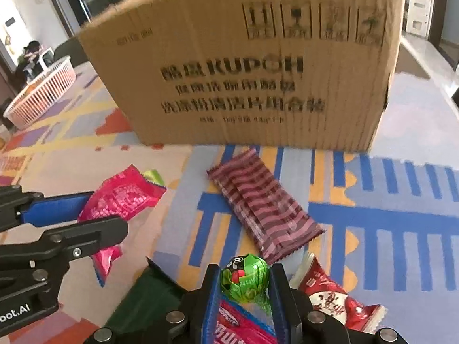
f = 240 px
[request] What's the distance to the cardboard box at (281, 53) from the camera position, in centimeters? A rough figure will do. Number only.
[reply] 13
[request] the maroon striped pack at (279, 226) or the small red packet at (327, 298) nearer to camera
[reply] small red packet
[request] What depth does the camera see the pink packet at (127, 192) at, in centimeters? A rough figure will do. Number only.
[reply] 13
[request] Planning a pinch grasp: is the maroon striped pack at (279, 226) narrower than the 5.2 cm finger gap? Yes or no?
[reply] Yes.
